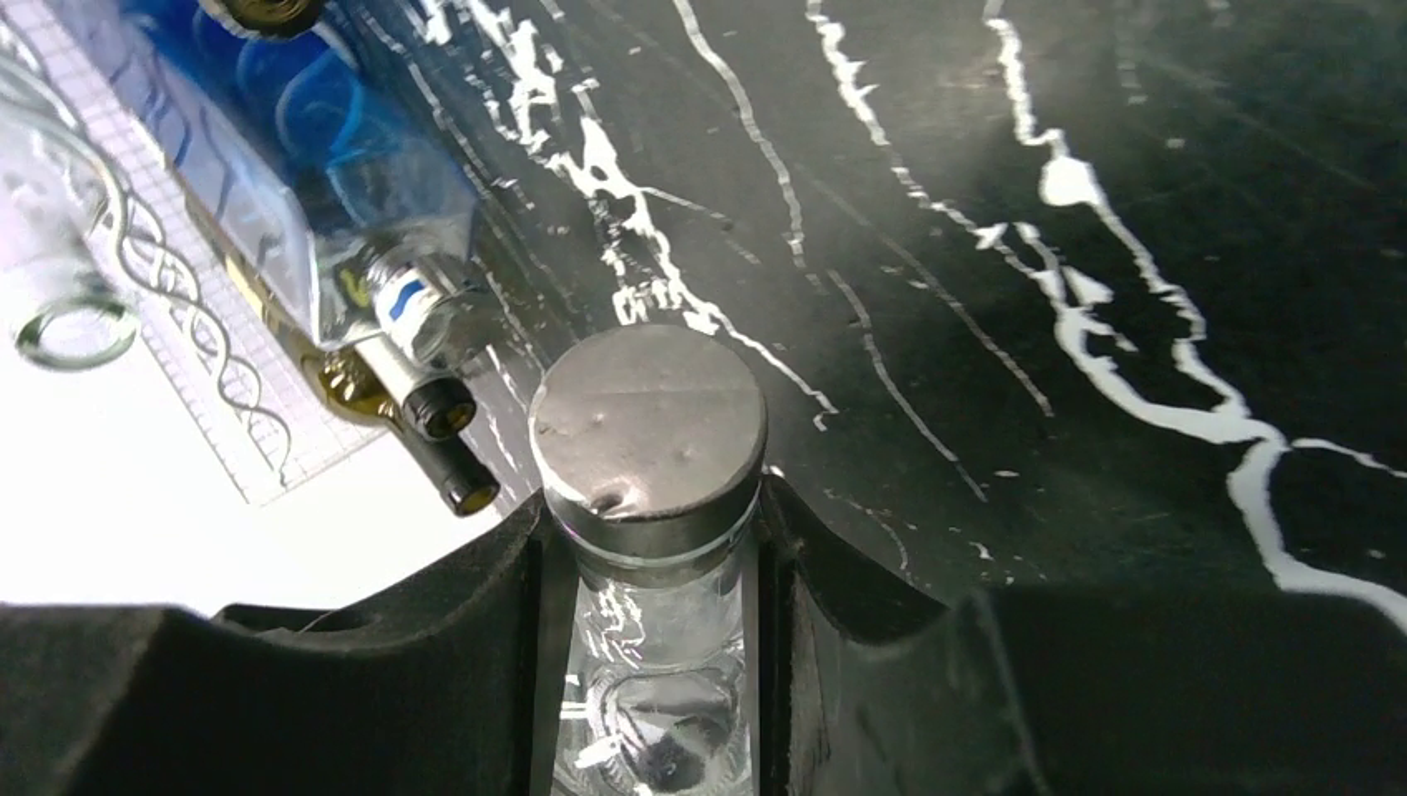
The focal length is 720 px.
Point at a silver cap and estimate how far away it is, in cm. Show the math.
Location: (647, 418)
Edge pixels: (647, 325), (647, 582)
Size in pixels = 582 - 325 = 257 px
Physical size: about 3.7 cm
Distance = focal length * physical size / size in pixels = 720 * 3.7 / 257 = 10.4 cm
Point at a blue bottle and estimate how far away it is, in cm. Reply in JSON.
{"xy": [329, 189], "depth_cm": 22.8}
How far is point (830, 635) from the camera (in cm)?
6.7
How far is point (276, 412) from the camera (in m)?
0.46
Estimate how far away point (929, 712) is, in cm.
4.8
